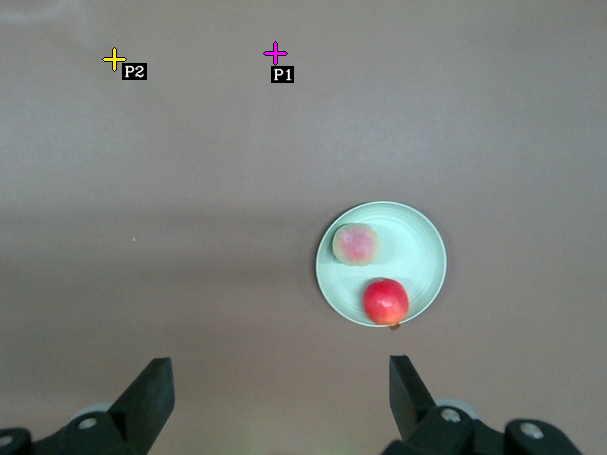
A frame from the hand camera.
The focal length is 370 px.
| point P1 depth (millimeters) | 613 |
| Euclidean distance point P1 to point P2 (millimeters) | 279 |
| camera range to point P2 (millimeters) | 625 |
